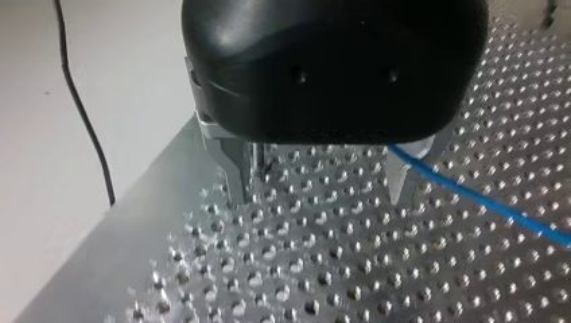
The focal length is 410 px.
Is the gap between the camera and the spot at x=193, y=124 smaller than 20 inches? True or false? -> True
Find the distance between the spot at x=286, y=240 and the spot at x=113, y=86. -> 48.4 inches
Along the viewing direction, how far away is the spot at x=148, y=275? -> 10.2 inches
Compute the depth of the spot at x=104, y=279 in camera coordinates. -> 10.0 inches
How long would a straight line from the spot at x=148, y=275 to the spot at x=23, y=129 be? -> 46.2 inches
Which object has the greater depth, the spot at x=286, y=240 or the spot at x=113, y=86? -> The spot at x=113, y=86
